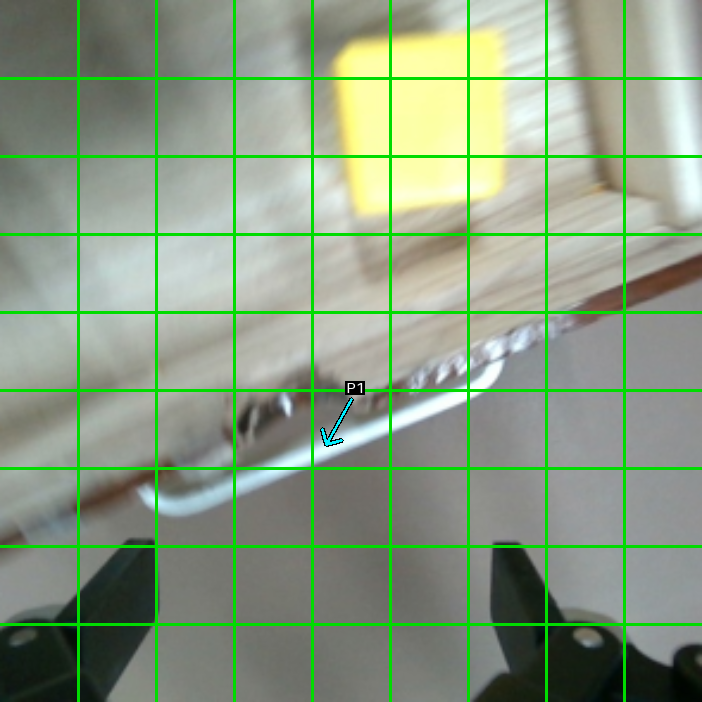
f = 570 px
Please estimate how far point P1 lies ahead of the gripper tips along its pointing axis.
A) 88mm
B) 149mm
A
